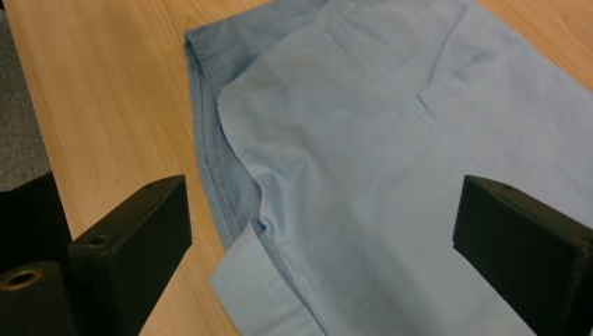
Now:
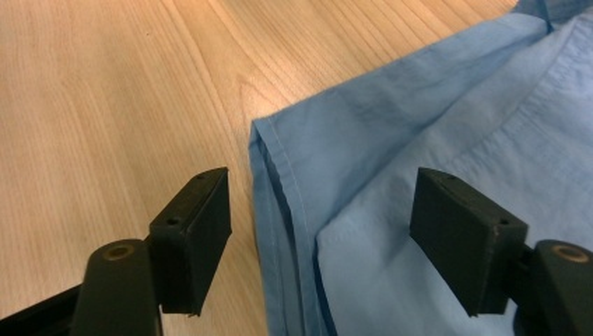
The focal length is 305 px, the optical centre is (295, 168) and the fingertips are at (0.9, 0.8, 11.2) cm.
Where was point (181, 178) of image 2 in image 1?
[151, 72]
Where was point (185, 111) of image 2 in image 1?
[153, 36]
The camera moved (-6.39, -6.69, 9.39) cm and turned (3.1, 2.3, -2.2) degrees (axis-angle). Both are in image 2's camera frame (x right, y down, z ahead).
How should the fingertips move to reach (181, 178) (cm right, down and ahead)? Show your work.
Match in image 1: (151, 72)
Lens distortion: small
Corrected for the turn = (151, 72) rotated by (-3.1, -2.3, 2.2) degrees = (142, 82)
Parallax in y = 82 - 178 = -96 px
Pixels from centre = 82 - 168 = -86 px
Depth = (focal length * move down - pixels from centre * move ahead) / parallax = (305 * (-6.69) - (-86) * 9.39) / (-96) = (-2040.45 - (-807.54)) / (-96) = -1232.91 / (-96) = 12.8 cm
Right of the camera = (x - centre x) * depth / focal length = (181 - 295) * 12.8 / 305 = -4.8 cm
Down from the camera = (y - centre y) * depth / focal length = (178 - 168) * 12.8 / 305 = 0.4 cm
From the fingertips = (right, down, depth) - fingertips = (-4.8, 0.4, 12.8) - (0.9, 0.8, 11.2) = (-5.7, -0.4, 1.6) cm
Between the fingers? no
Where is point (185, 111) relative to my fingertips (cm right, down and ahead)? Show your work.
Match in image 1: (153, 36)
Lens distortion: small
Corrected for the turn = (153, 36) rotated by (-3.1, -2.3, 2.2) degrees = (146, 47)
Parallax in y = 47 - 111 = -64 px
Pixels from centre = 47 - 168 = -121 px
Depth = (focal length * move down - pixels from centre * move ahead) / parallax = (305 * (-6.69) - (-121) * 9.39) / (-64) = (-2040.45 - (-1136.19)) / (-64) = -904.26 / (-64) = 14.1 cm
Right of the camera = (x - centre x) * depth / focal length = (185 - 295) * 14.1 / 305 = -5.1 cm
Down from the camera = (y - centre y) * depth / focal length = (111 - 168) * 14.1 / 305 = -2.6 cm
From the fingertips = (right, down, depth) - fingertips = (-5.1, -2.6, 14.1) - (0.9, 0.8, 11.2) = (-6.0, -3.4, 2.9) cm
Between the fingers? no
